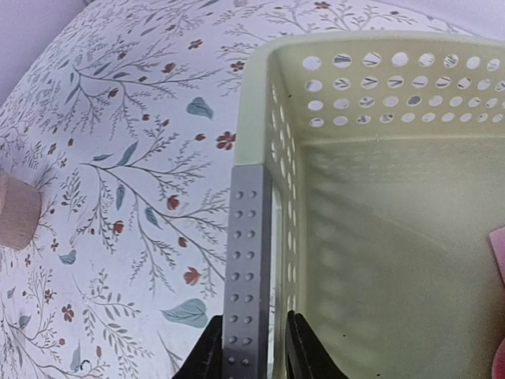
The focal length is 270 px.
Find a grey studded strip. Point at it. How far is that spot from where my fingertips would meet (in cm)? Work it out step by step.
Where the fingertips would meet: pixel (257, 325), depth ≈ 9.3 cm
Grey studded strip: pixel (246, 261), depth ≈ 7.5 cm
Ahead = object depth − fingertip depth = 7.5 − 9.3 = -1.8 cm
Right of the fingertips ≈ -0.3 cm
Down from the fingertips ≈ -3.1 cm
Straight-line distance = √(ahead² + right² + down²) = √((-1.8)² + (-0.3)² + (-3.1)²) = 3.6 cm
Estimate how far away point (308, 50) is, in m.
0.109
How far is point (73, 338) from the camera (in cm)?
16.6
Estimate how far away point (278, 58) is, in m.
0.113
